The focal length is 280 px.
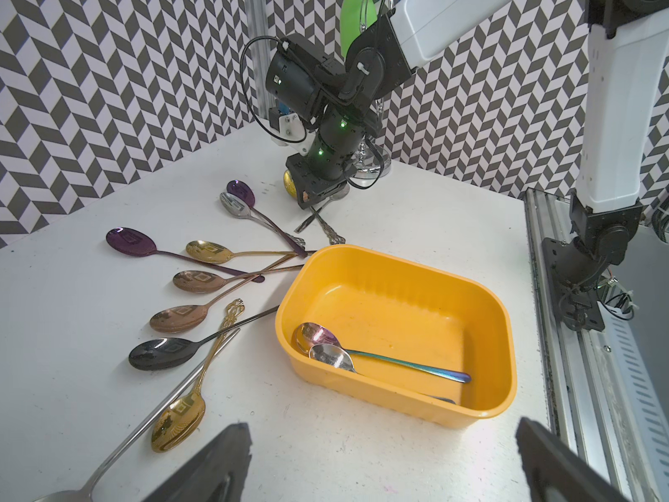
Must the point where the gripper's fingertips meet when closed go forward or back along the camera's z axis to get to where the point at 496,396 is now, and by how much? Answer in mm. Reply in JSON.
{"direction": "forward", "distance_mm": 160}

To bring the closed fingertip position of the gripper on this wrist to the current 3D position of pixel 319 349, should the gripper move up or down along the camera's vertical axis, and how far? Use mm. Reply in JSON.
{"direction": "down", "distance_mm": 42}

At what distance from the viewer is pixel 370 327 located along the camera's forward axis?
0.35 m

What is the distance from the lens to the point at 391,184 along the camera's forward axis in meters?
0.61

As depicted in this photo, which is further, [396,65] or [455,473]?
[396,65]

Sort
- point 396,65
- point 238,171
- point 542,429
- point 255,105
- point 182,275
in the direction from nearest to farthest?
point 542,429
point 396,65
point 182,275
point 238,171
point 255,105

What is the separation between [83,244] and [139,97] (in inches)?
9.81

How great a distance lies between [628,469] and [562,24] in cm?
65.4

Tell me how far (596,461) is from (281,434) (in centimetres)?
31.9

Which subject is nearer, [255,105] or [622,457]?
[622,457]

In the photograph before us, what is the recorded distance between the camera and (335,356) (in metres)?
0.29

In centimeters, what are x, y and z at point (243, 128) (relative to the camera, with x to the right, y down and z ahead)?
(-21.9, -28.1, 74.1)

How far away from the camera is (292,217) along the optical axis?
50.4 centimetres

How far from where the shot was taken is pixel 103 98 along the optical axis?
0.48 m

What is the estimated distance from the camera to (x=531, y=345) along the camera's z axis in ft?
1.13

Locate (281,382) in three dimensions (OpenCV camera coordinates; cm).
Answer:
(-5.5, 13.2, 29.9)

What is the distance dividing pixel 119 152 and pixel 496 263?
65.4cm

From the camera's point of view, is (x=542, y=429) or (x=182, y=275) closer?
(x=542, y=429)

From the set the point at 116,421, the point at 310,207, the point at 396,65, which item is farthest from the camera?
the point at 310,207

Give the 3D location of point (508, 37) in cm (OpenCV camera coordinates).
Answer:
(33.8, -38.8, 53.1)

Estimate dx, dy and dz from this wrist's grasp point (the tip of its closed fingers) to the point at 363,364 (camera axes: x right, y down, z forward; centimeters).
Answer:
(2.4, 6.7, 22.3)

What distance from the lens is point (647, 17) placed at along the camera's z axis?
22.9 centimetres

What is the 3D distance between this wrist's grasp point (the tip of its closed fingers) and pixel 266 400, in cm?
22.7

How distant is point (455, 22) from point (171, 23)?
50.2cm

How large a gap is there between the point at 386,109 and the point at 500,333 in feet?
1.91

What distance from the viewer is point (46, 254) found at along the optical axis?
0.42m

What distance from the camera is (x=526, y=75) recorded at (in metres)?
0.55
